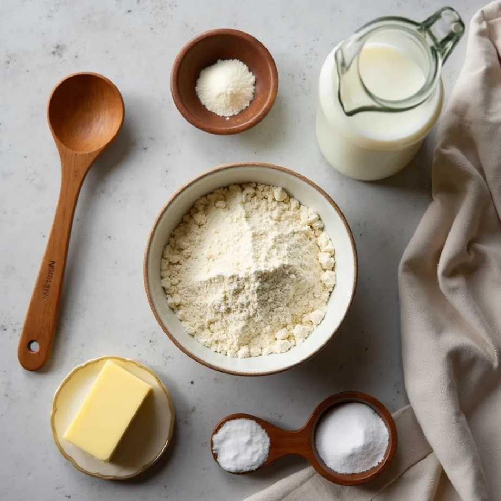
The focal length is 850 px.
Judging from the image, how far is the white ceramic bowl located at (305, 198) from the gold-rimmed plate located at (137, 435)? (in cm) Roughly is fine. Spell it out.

twenty-four centimetres

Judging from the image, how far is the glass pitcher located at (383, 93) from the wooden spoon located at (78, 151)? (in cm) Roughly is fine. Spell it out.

twenty-six centimetres

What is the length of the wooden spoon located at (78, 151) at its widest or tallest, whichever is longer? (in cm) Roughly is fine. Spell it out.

twenty-five centimetres

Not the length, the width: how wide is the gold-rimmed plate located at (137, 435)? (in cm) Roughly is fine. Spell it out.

ten centimetres

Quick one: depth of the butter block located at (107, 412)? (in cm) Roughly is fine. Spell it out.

sixty-eight centimetres

